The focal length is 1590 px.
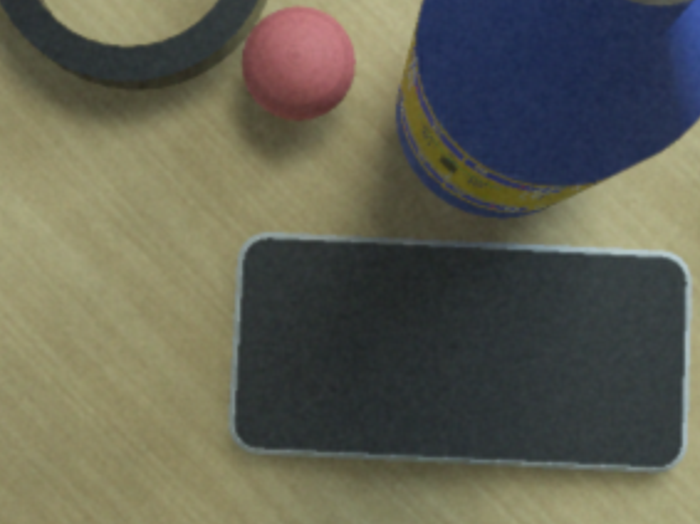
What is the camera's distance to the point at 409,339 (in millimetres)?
561

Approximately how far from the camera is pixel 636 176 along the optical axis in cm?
57.1

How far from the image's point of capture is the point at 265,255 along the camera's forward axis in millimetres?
561

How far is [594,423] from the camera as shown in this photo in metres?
0.560

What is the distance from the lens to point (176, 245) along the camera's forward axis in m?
0.570

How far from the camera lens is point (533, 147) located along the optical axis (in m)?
0.376

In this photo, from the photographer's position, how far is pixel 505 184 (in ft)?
1.433

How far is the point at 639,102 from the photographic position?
0.356 meters

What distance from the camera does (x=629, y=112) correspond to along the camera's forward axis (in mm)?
359

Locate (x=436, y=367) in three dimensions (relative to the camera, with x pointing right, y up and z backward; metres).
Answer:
(0.030, -0.037, -0.561)
